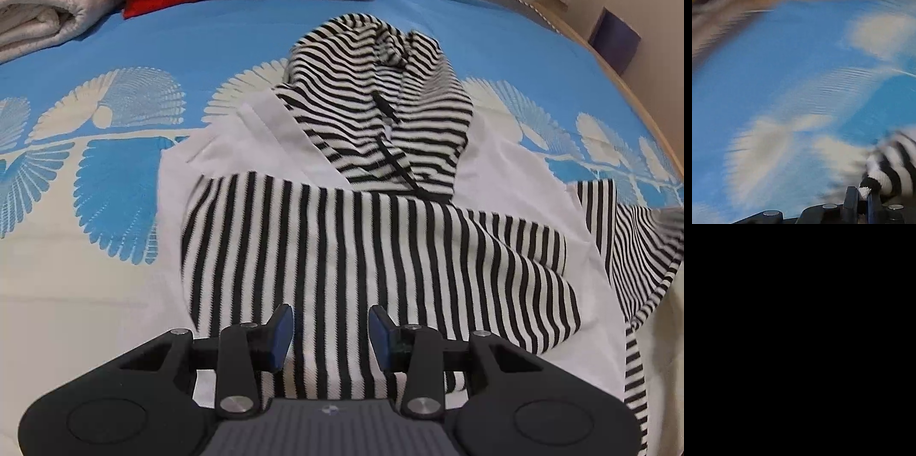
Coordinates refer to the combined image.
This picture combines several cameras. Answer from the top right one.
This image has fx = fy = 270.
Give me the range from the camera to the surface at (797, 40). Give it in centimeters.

61.1 centimeters

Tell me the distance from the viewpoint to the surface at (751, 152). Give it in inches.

16.0 inches

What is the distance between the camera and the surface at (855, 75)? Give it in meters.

0.403 meters

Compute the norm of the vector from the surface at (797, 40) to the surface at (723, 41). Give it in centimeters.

51.9 centimeters

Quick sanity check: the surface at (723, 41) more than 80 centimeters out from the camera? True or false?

true

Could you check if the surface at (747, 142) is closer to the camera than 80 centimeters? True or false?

true

